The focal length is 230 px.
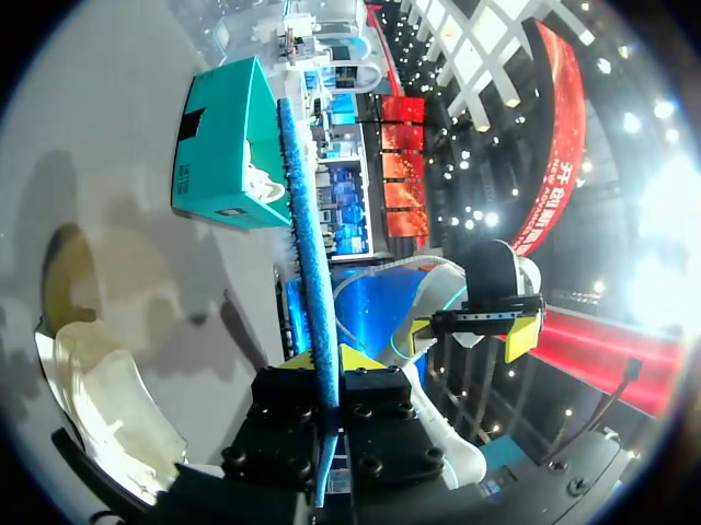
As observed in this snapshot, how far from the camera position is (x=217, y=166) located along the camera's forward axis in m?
0.296

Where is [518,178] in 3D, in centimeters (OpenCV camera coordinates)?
(393.6, -186.1, 384.9)

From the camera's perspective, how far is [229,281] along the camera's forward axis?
517mm

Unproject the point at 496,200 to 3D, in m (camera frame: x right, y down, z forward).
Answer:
(3.740, -1.488, 4.609)

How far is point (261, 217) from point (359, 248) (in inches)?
263.60

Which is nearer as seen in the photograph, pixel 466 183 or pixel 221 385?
pixel 221 385

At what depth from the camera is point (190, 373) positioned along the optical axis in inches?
11.74

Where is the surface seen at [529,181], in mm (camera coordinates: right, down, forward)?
(4017, -1741, 3560)

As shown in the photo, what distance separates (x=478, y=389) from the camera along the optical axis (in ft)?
16.523

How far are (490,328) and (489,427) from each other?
286.07 inches

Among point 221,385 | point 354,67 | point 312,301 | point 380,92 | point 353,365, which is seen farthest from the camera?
point 380,92

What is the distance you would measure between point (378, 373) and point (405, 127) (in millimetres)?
8108

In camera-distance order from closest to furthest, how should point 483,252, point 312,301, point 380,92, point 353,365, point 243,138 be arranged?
point 312,301
point 353,365
point 483,252
point 243,138
point 380,92

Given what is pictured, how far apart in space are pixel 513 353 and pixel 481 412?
734.7 centimetres

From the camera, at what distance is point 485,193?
4.936 m

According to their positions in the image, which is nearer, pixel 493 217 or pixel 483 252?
pixel 483 252

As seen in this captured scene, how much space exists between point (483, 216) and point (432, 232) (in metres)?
2.076

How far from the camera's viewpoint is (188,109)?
288 mm

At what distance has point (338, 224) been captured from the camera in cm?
703.9

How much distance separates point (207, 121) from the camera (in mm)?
291

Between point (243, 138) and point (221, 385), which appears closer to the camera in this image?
point (243, 138)

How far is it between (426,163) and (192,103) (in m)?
7.667

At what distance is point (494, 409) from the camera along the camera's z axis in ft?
14.013
